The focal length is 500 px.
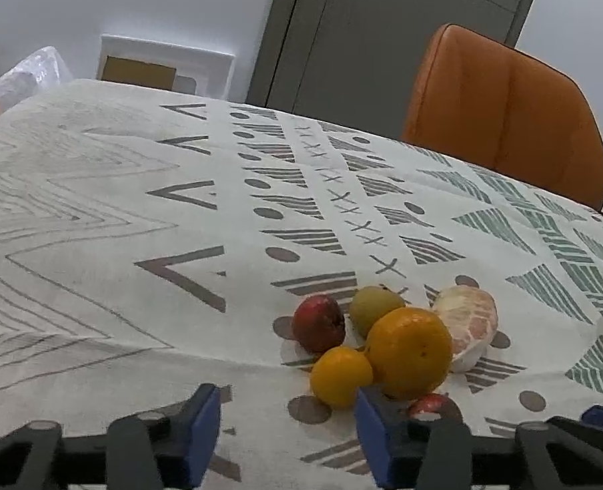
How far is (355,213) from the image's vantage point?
1.116 ft

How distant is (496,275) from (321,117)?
4.851 feet

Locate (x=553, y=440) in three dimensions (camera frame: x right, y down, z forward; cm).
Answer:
(5.1, 3.9, 8.5)

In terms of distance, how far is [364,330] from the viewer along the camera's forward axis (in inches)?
9.03

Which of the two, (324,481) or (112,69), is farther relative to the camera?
(112,69)

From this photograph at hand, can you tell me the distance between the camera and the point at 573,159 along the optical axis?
830 millimetres

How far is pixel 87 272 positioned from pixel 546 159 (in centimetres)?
86.0

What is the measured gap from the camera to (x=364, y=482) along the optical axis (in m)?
0.163

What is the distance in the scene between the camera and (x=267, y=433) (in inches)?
6.75

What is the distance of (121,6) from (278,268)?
1536 mm

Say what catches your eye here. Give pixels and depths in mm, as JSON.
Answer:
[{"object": "desk", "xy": [29, 259], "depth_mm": 205}]

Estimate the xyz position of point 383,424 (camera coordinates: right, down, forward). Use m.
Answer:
(0.018, 0.040, 0.104)

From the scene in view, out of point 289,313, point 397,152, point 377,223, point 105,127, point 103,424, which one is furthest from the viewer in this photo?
point 397,152

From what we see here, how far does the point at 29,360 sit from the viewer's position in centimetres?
16.2

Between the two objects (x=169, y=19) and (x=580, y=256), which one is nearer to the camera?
(x=580, y=256)

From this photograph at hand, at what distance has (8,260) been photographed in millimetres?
200

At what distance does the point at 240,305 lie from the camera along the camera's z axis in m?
0.224

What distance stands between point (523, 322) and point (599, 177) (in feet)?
2.313
